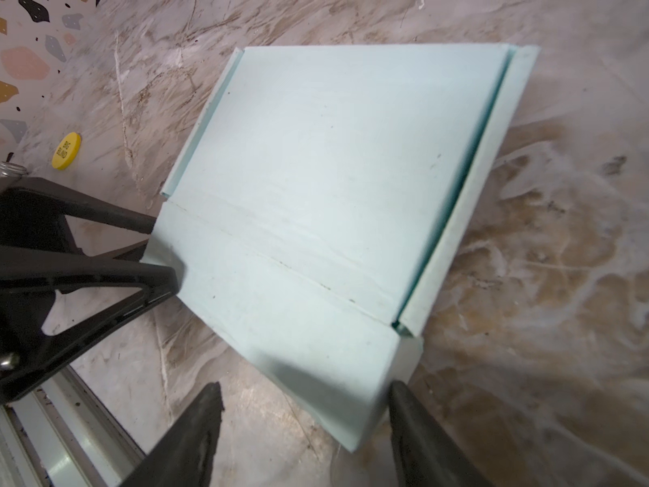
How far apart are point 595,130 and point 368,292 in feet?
0.385

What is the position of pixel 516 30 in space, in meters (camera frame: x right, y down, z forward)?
(0.099, -0.104, 0.149)

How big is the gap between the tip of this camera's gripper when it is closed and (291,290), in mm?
35

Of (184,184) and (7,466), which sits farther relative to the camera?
(7,466)

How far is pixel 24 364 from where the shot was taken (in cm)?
10.8

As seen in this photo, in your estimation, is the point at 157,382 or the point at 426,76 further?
the point at 157,382

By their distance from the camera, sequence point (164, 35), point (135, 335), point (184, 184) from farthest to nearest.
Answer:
point (164, 35) > point (135, 335) > point (184, 184)

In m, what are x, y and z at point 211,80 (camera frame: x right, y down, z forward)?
(-0.107, -0.144, 0.248)

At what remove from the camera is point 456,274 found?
125 mm

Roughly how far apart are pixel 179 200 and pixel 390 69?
0.127m

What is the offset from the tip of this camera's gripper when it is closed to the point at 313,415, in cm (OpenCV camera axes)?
(0.4, 0.8, 0.3)

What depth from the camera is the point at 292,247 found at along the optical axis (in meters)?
0.115

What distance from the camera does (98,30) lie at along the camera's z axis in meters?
0.426

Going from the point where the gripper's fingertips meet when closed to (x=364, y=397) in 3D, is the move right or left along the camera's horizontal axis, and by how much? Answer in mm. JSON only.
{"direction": "right", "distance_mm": 21}

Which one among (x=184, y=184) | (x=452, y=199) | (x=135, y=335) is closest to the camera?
(x=452, y=199)

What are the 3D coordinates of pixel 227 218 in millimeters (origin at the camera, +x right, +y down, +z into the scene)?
(-49, -12, 135)

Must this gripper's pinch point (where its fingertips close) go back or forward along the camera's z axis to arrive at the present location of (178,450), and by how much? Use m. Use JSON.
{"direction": "back", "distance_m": 0.031}

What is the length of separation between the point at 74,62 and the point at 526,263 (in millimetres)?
663

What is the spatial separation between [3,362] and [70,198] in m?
0.080

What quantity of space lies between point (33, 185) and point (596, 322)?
0.850 feet

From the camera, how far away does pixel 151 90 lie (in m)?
0.290

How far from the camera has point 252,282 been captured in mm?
119

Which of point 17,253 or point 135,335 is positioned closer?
point 17,253

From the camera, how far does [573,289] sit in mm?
110

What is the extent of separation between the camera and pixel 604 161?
118mm

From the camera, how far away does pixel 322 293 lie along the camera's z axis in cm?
10.4

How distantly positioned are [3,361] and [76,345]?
23 mm
